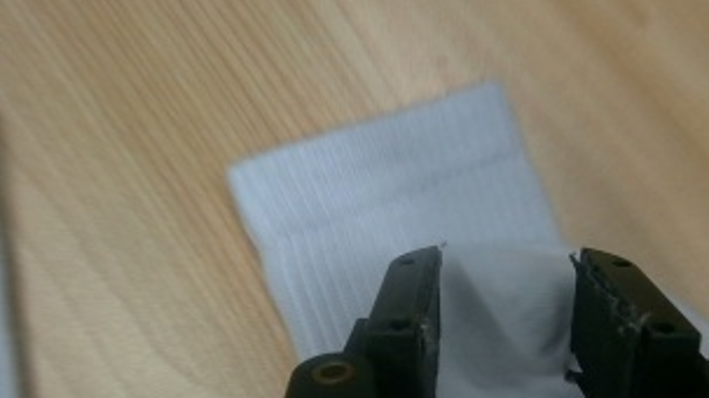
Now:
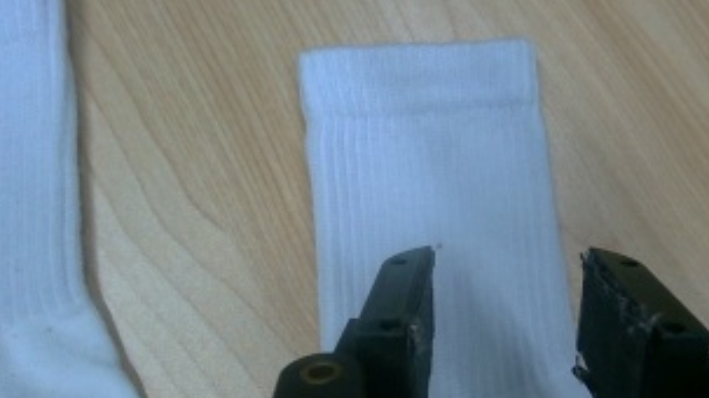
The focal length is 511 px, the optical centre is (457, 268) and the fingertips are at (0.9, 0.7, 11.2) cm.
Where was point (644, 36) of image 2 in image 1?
[672, 85]
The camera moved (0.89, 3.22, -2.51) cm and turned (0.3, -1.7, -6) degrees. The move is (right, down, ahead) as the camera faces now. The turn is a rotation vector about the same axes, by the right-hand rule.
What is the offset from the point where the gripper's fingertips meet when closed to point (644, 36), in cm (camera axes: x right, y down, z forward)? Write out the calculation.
In image 1: (672, 85)
Lens distortion: small
Without the rotation = (672, 85) rotated by (-0.3, 1.7, 6) degrees = (708, 110)
Shift in y = 110 − 36 = 74 px
Pixels from centre = 110 − 268 = -158 px
Depth = (focal length × move down − pixels from centre × move ahead) ÷ shift = (511 × 3.22 − (-158) × (-2.51)) ÷ 74 = (1645.42 − 396.58) ÷ 74 = 1248.84 ÷ 74 = 16.9 cm
Right of the camera = (x − centre x) × depth ÷ focal length = (644 − 457) × 16.9 ÷ 511 = 6.2 cm
Down from the camera = (y − centre y) × depth ÷ focal length = (36 − 268) × 16.9 ÷ 511 = -7.7 cm
Offset = (right, down, depth) − fingertips = (6.2, -7.7, 16.9) − (0.9, 0.7, 11.2) = (5.3, -8.4, 5.7) cm
If I closed now, would that point be between the fingertips? no
